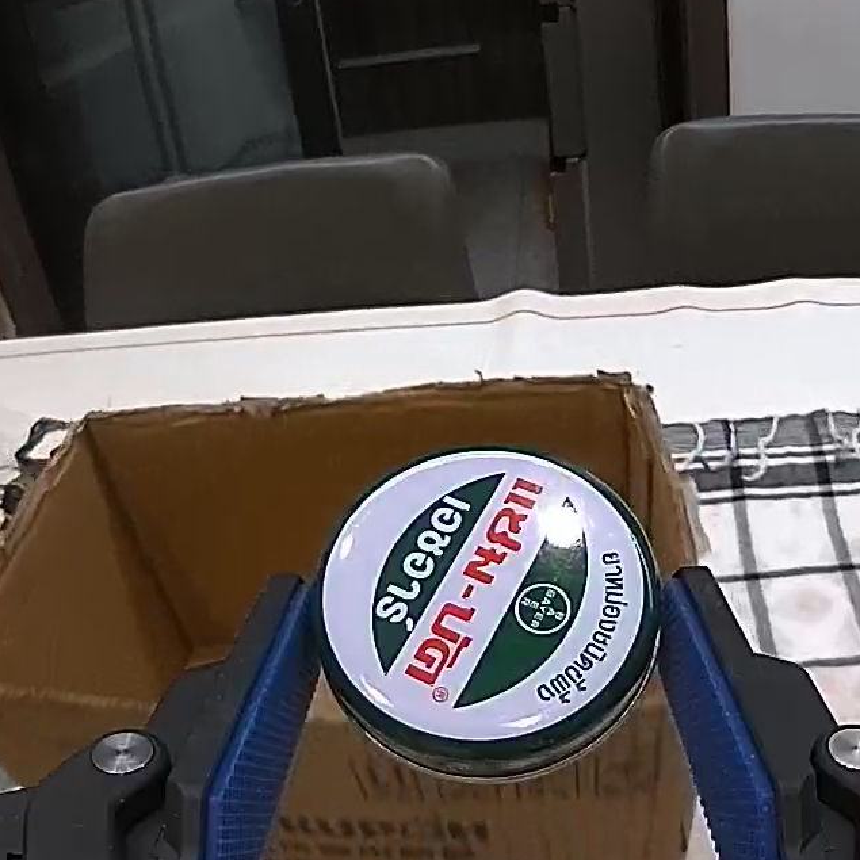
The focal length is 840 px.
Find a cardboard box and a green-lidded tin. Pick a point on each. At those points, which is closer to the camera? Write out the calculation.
Cardboard box: at (137, 553), depth ≈ 35.7 cm
Green-lidded tin: at (490, 619), depth ≈ 10.6 cm
Depths: 10.6 < 35.7
Answer: green-lidded tin
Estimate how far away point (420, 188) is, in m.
0.683
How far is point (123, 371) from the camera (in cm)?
66.3
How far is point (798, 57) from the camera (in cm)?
131.3
